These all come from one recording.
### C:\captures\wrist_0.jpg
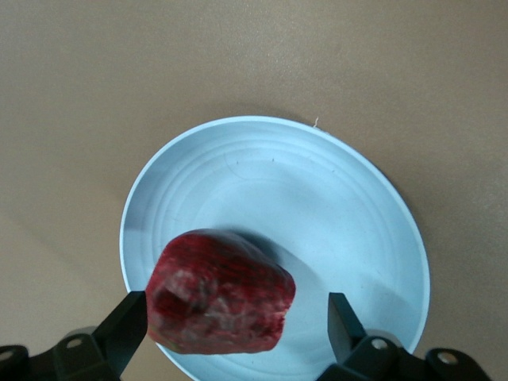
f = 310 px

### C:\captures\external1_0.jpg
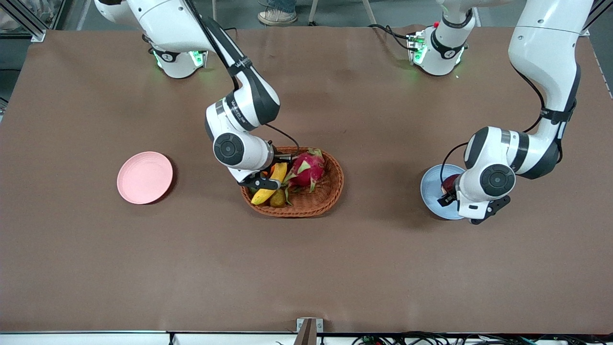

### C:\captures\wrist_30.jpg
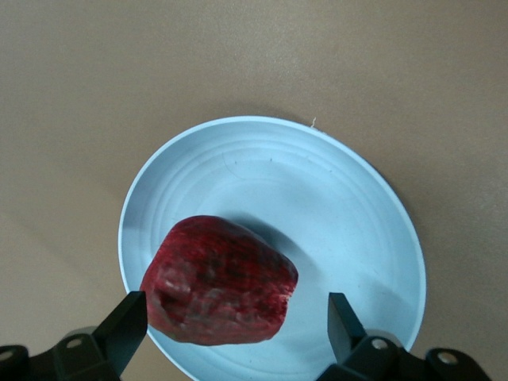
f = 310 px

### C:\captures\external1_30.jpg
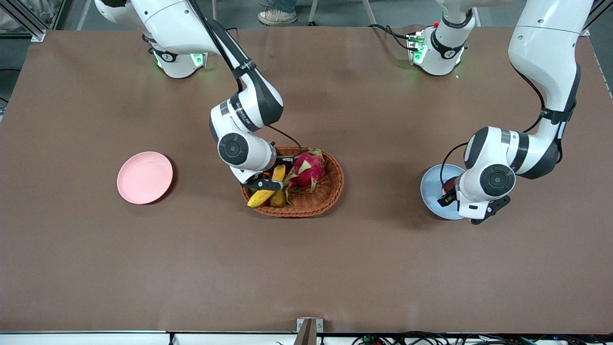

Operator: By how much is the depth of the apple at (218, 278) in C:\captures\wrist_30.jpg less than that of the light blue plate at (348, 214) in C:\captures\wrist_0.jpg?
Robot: 34 mm
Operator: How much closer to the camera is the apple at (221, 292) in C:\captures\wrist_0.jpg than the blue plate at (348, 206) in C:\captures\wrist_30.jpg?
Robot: 36 mm
